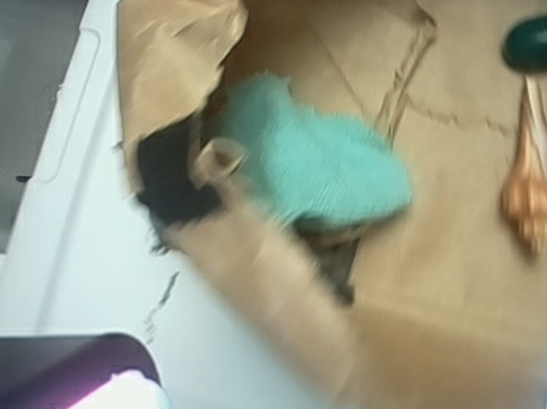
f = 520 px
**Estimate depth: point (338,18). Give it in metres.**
0.251 metres

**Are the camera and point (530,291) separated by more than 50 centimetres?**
no

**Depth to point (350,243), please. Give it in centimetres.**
23.8 centimetres

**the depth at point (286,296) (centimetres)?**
12.7 centimetres

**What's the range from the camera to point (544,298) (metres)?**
0.224 metres

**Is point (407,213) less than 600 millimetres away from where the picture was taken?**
yes

